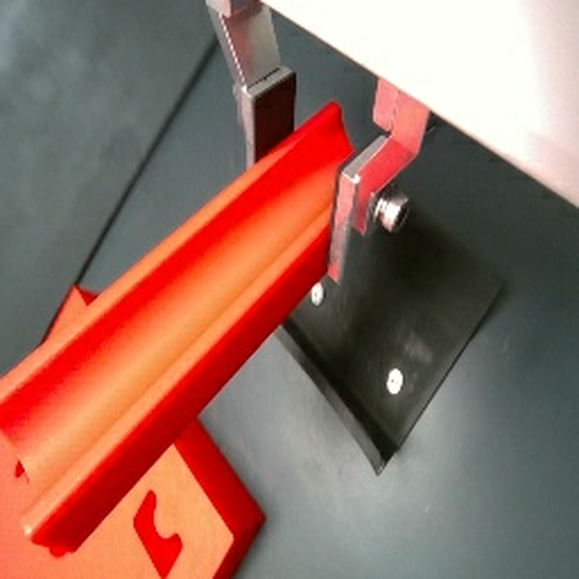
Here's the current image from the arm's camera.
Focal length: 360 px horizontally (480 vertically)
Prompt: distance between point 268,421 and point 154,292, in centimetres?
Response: 18.3 centimetres or so.

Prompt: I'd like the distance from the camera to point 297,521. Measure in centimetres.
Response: It's about 26.5 centimetres away.

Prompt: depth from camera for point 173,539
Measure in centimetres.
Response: Around 27.1 centimetres.

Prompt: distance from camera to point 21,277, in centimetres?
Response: Maybe 38.0 centimetres.

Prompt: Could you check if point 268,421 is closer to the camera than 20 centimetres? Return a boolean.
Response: false

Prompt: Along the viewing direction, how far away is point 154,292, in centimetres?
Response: I'd estimate 12.4 centimetres.

